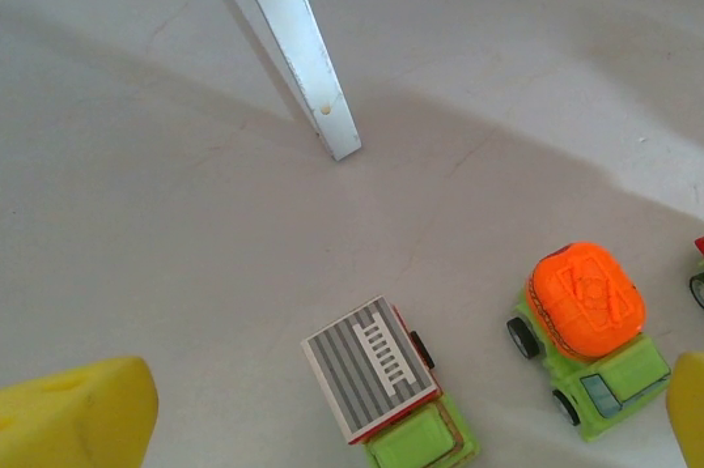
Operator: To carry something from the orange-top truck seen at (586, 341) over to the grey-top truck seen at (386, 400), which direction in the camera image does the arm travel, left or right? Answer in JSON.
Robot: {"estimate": "left"}
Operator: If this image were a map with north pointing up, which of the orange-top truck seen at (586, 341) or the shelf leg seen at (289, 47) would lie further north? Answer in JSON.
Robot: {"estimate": "the shelf leg"}
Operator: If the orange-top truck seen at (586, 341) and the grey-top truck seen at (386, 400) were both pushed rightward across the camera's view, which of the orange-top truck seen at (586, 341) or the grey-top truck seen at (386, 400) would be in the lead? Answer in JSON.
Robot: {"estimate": "the orange-top truck"}
